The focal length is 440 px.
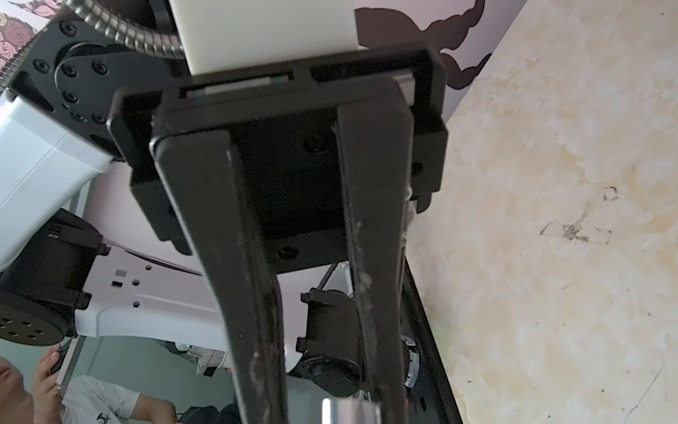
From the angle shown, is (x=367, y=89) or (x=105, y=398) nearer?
(x=367, y=89)

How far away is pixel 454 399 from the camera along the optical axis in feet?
1.41

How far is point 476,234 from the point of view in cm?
48.4

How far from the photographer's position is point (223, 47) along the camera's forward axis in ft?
0.42

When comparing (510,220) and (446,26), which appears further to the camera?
(446,26)

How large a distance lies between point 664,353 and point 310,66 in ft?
0.95

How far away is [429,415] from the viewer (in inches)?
17.05

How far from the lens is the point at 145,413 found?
1338 millimetres

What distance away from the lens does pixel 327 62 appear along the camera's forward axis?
136mm

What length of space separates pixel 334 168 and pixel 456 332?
1.208 ft

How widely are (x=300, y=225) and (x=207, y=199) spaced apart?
4.8 cm

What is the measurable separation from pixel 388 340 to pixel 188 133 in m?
0.07

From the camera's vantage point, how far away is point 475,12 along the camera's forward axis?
61.9cm

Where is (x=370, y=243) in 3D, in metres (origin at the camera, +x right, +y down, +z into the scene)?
(0.008, 0.008, 0.110)

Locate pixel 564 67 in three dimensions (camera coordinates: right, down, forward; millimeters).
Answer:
(231, -137, 445)

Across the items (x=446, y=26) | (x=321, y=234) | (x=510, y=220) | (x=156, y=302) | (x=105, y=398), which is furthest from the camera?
(x=105, y=398)

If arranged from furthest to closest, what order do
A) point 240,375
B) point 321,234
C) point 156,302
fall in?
1. point 156,302
2. point 321,234
3. point 240,375

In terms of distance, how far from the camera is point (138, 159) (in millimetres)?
142

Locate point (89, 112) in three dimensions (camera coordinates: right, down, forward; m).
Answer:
(-0.125, -0.046, 0.228)

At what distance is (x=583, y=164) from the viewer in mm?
384

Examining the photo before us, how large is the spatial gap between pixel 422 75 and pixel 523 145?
0.36 meters

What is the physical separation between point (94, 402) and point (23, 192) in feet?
4.15

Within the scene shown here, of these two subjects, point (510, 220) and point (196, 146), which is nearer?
point (196, 146)
